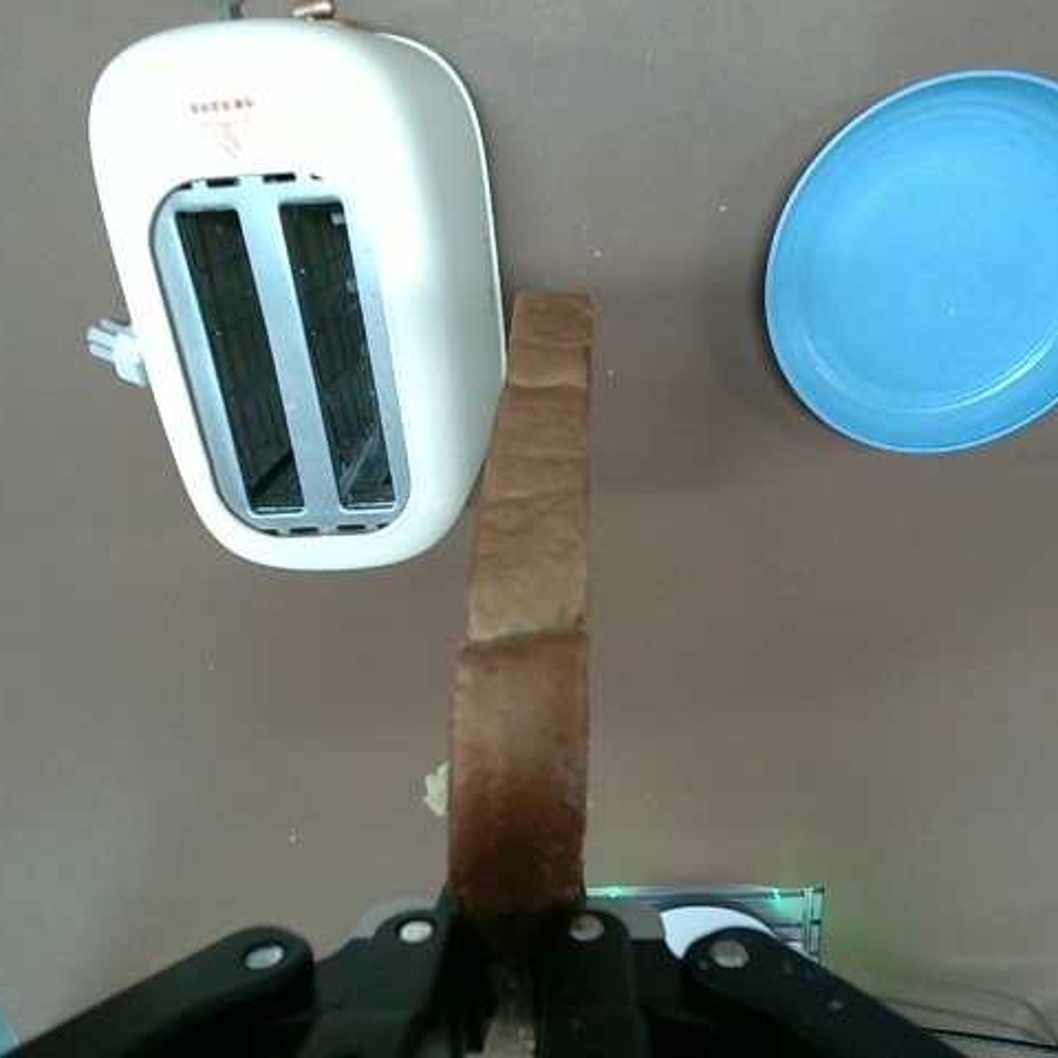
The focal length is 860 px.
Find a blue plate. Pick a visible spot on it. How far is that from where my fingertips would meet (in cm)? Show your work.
Where the fingertips would meet: pixel (522, 861), depth ≈ 16.4 cm
Blue plate: pixel (953, 261), depth ≈ 47.1 cm
Forward = object depth − fingertip depth = 47.1 − 16.4 = 30.7 cm
Right of the fingertips ≈ 21.9 cm
Down from the fingertips ≈ -21.6 cm
Total distance = √(forward² + right² + down²) = √(30.7² + 21.9² + (-21.6)²) = 43.5 cm
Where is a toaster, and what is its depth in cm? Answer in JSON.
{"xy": [296, 298], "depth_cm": 34.3}
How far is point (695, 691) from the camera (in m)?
0.615
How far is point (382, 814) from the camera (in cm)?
68.3
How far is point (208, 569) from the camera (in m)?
0.587
